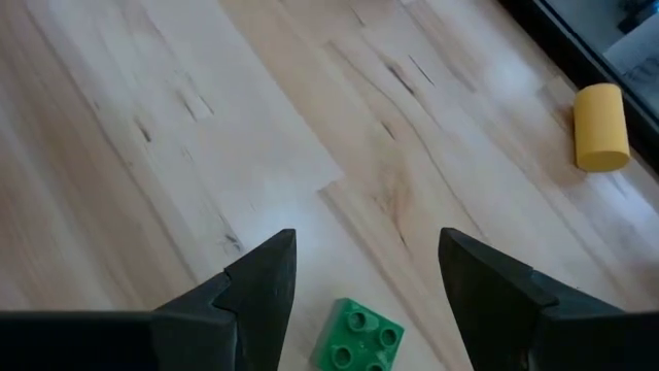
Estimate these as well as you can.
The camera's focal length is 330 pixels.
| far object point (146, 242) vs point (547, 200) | point (547, 200) |
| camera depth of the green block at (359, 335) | 0.151 m |
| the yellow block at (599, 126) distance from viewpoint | 0.236 m |
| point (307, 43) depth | 0.227 m |
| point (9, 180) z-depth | 0.154 m |
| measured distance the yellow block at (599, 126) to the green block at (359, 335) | 0.226 m |
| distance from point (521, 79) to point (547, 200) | 0.104 m |
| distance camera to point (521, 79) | 0.268 m |
